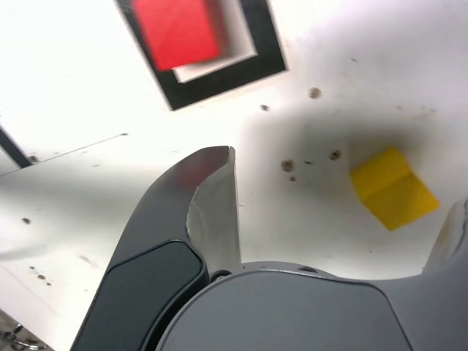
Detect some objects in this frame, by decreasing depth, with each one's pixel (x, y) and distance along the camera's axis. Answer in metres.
1. yellow block: [386, 184], 0.198 m
2. red block: [176, 33], 0.162 m

